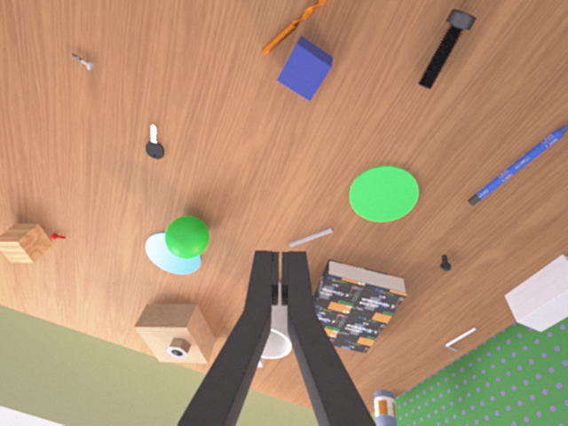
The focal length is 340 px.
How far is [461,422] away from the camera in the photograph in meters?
0.740

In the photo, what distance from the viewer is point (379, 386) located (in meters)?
0.775

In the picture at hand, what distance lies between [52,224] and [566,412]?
3.075ft

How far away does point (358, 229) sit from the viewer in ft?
1.655

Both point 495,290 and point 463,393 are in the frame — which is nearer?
point 495,290

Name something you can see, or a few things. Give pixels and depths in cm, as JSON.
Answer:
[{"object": "pen", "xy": [518, 164], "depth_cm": 39.9}, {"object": "coaster", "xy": [383, 193], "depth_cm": 45.6}, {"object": "key", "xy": [154, 145], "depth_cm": 46.2}, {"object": "ball", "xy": [186, 237], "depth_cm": 48.7}, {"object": "bolt", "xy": [446, 45], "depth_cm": 32.8}, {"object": "cube", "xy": [305, 68], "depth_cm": 33.7}]

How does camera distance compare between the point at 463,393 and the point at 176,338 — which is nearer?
the point at 176,338

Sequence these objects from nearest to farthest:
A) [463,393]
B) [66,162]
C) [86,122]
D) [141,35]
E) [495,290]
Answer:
[141,35]
[86,122]
[66,162]
[495,290]
[463,393]

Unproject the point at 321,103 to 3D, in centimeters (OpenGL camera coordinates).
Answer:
(4.5, 13.0, -39.7)

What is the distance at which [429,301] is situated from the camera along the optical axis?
577 millimetres

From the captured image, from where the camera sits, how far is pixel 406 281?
0.557m

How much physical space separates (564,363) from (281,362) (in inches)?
21.14

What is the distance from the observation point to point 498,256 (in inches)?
19.57

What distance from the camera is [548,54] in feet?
1.100

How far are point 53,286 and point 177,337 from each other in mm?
302

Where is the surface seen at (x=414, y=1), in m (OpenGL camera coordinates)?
(0.126, 0.205, -0.325)

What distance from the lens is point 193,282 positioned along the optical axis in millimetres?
640

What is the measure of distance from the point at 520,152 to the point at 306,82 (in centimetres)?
27.1
